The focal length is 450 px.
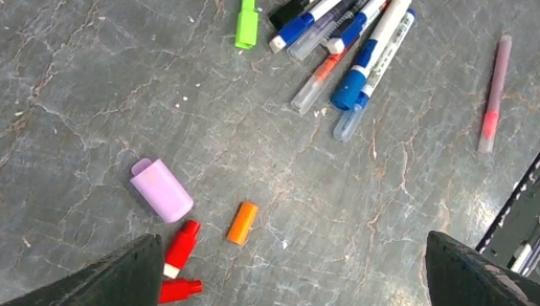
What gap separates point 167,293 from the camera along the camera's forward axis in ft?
0.990

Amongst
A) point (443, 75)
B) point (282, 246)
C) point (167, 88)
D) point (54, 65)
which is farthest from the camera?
point (443, 75)

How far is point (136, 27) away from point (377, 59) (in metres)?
0.186

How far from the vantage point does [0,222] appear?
27.8cm

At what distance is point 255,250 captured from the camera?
33.9cm

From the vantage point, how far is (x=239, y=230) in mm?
325

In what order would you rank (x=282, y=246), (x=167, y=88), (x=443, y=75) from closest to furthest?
(x=167, y=88) < (x=282, y=246) < (x=443, y=75)

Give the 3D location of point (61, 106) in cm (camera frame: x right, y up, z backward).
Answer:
(-13.1, 2.9, -29.4)

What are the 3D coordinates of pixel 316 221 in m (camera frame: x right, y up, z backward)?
(0.038, -0.055, -0.359)

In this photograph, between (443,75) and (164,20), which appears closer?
(164,20)

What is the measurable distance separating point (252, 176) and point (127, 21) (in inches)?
5.33

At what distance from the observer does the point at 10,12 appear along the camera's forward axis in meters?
0.286

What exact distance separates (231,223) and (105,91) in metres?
0.124

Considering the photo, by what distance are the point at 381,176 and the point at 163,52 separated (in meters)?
0.201

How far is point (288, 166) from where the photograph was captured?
0.352 meters

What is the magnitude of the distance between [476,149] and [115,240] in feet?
1.095

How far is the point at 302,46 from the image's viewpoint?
0.350 metres

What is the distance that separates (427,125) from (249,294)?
21.8 centimetres

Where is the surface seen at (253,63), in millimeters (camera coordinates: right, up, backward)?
(-11, 66, -344)

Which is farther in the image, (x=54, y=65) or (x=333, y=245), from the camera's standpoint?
(x=333, y=245)

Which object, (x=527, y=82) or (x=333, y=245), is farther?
(x=527, y=82)

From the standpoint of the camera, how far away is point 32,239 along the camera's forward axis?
0.932ft

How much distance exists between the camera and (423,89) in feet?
1.330
